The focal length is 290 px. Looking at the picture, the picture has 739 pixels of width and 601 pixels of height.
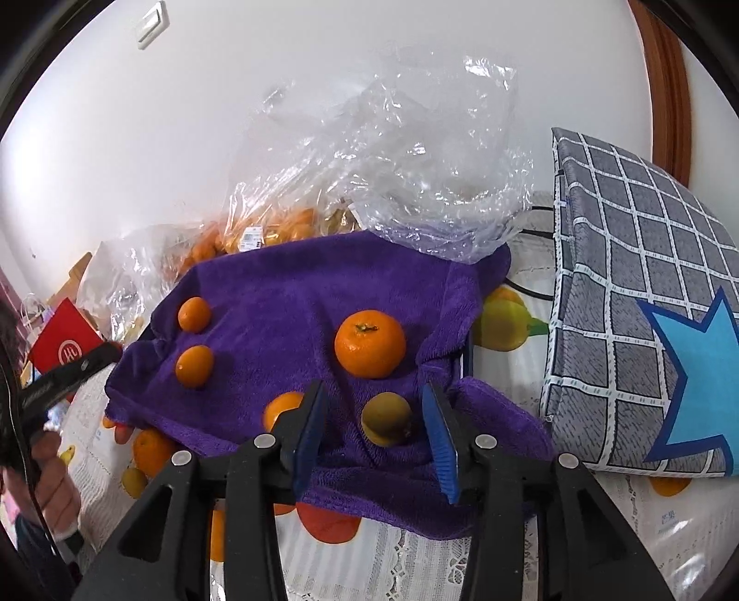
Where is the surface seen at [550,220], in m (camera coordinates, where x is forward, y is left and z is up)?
(0.244, -0.183, 0.098)

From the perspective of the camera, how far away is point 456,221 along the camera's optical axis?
211mm

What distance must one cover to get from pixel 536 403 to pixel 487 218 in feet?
0.446

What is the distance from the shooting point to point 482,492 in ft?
0.187

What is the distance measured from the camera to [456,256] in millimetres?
189

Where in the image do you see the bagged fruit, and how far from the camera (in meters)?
(277, 231), 0.331 meters

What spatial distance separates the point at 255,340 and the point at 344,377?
10.2 cm

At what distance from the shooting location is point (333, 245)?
0.260m

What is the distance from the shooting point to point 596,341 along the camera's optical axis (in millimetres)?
132

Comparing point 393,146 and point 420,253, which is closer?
point 420,253

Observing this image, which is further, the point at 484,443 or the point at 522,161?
the point at 522,161

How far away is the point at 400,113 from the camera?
224 mm

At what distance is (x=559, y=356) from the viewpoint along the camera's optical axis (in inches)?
5.27

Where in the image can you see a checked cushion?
[647, 278]

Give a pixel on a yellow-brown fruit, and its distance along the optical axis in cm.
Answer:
(386, 419), 13.1 cm

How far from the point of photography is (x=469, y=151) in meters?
0.194

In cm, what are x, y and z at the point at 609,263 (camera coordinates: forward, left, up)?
(15.0, -16.7, 3.7)

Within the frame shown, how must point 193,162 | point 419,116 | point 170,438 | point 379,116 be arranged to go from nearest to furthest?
point 170,438
point 419,116
point 379,116
point 193,162

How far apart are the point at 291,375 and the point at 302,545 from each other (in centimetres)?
11.6

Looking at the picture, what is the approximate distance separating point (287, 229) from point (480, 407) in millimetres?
307
